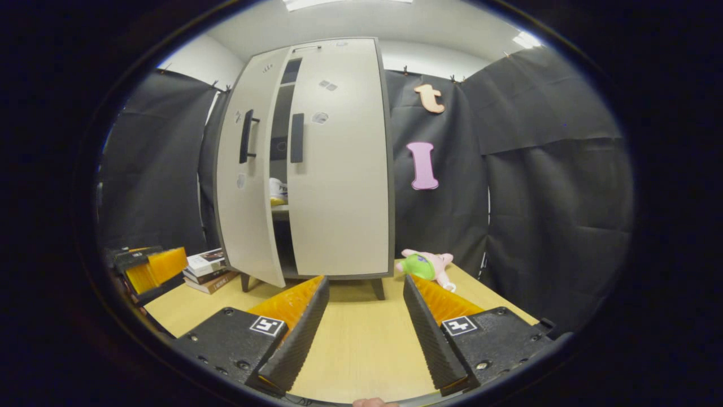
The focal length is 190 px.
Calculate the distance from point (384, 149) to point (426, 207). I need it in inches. 25.3 inches.
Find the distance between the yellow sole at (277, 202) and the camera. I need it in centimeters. 43.8 centimeters.
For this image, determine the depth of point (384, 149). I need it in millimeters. 434 millimeters.
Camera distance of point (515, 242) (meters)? 0.746 meters.
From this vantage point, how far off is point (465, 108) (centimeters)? 90.3 centimeters.
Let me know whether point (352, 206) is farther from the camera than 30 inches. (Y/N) N.
